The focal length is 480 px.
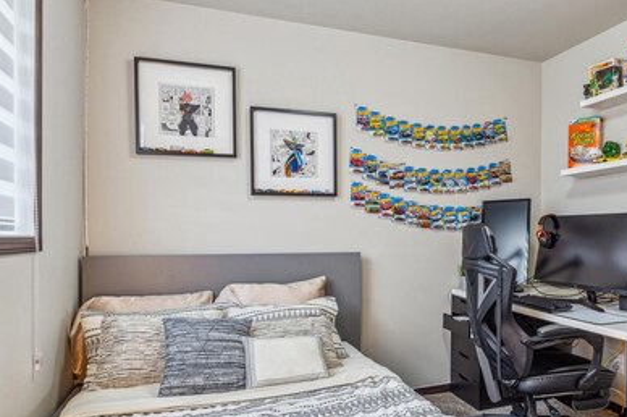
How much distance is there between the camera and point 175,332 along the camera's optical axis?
7.43 ft

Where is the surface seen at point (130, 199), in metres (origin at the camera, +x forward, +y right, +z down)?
(2.94, -1.02, -0.04)

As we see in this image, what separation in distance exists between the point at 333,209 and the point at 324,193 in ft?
0.42

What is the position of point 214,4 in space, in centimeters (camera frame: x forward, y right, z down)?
(301, -56, -121)

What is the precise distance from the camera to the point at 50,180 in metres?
2.32

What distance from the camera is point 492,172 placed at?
11.4 ft

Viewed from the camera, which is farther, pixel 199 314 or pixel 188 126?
pixel 188 126

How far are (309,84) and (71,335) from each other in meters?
1.95

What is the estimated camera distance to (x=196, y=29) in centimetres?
305

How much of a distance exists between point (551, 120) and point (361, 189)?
5.34 feet

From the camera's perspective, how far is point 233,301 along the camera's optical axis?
2.79 metres

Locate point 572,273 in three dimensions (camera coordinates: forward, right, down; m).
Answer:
(2.68, 1.58, 0.40)

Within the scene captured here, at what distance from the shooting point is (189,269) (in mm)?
2894

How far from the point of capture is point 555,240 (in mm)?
2917

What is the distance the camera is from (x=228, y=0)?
9.71 feet

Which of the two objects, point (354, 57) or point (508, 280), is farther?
point (354, 57)

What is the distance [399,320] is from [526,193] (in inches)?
56.2

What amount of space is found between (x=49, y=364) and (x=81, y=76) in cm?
150

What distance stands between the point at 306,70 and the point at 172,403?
84.3 inches

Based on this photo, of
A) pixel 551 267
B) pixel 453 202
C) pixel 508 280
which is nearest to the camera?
pixel 508 280

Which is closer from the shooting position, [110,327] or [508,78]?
[110,327]

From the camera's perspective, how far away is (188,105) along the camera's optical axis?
3.00 metres

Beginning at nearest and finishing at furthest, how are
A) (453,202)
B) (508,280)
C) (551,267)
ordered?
(508,280) → (551,267) → (453,202)
